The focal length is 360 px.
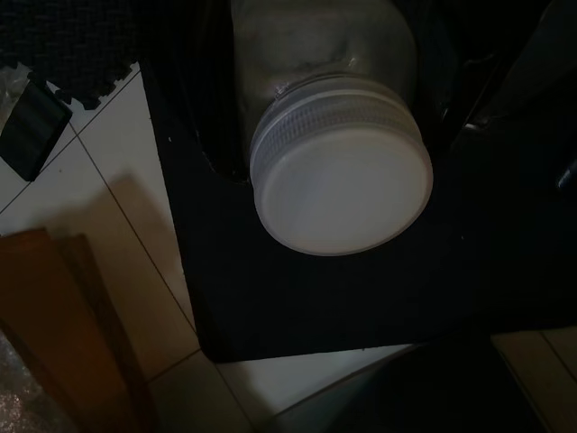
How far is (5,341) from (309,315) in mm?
467

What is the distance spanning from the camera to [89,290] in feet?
2.493

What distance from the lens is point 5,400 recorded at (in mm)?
459

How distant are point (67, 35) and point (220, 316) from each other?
61.4 cm

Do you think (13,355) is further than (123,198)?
No

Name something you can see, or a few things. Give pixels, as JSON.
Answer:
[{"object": "white lid", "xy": [343, 185]}]

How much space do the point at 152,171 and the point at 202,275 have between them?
0.241 meters

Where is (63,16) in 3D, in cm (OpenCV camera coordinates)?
(-41.0, -37.6, 63.8)

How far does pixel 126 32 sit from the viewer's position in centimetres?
68.2

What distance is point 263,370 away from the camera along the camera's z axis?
0.703 m

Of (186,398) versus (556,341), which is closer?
(556,341)

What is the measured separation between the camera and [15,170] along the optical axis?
83.0cm

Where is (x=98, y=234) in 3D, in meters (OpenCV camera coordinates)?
(-0.430, 0.025, 0.797)

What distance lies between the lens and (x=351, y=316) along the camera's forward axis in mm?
635

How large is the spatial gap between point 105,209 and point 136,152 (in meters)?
0.151

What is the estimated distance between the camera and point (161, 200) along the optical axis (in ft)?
2.432

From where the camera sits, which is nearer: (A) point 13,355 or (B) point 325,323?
(A) point 13,355

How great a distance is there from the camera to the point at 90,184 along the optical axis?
79.3cm
